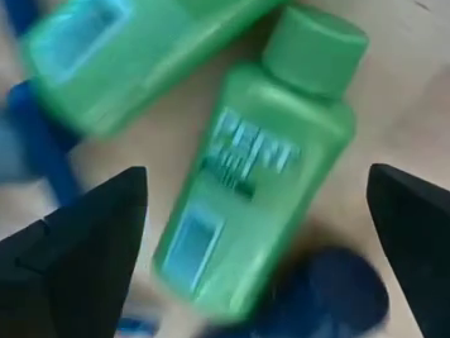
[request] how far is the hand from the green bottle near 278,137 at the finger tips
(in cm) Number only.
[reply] 1.8
